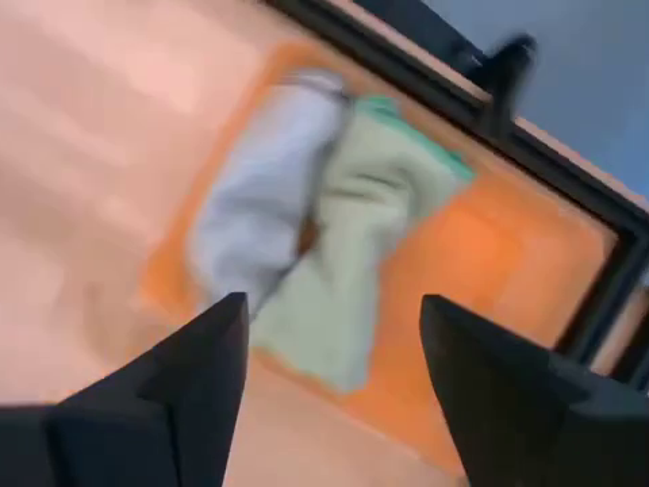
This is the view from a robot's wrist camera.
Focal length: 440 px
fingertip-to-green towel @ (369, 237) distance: 0.157 m
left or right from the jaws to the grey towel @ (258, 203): left
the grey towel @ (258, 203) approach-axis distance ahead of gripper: 0.167 m
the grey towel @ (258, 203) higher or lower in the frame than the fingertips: higher
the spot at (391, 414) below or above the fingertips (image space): below
